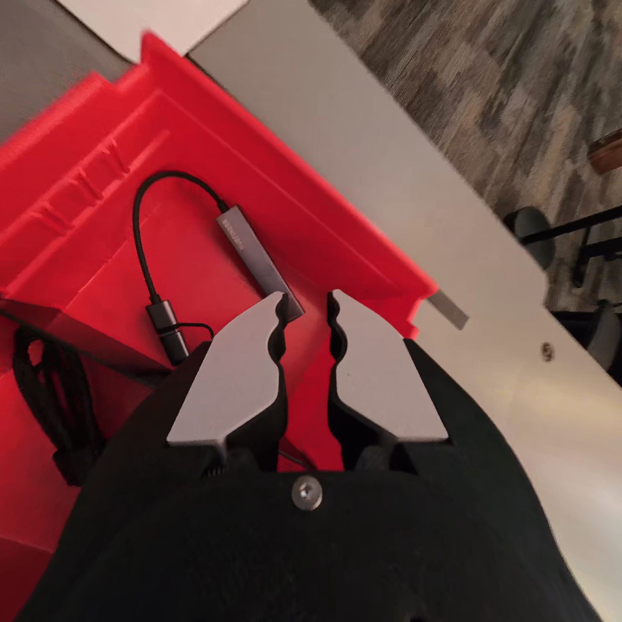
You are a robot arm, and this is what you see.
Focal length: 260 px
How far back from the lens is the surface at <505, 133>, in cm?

Somewhere near 159.6 cm.

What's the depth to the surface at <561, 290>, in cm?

It's roughly 165.6 cm from the lens.

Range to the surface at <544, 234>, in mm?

Maybe 1417 mm.

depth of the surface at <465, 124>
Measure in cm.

The depth is 146.8 cm.

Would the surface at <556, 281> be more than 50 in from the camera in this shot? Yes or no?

Yes.

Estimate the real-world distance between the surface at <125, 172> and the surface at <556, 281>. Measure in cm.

222.6 cm or so.

